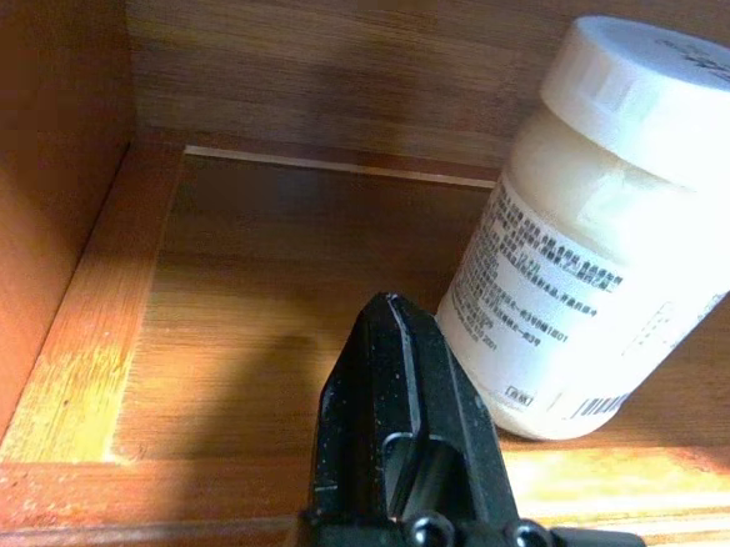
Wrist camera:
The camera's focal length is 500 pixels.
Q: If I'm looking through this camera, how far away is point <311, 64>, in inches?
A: I'd say 9.4 inches.
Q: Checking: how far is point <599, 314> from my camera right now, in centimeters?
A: It's about 10.8 centimeters away.
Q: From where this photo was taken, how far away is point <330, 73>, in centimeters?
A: Depth: 24.2 centimeters.
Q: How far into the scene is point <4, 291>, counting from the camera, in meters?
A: I'd say 0.111 meters.
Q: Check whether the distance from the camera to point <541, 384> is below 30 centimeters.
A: Yep
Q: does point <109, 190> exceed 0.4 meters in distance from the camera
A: Nope
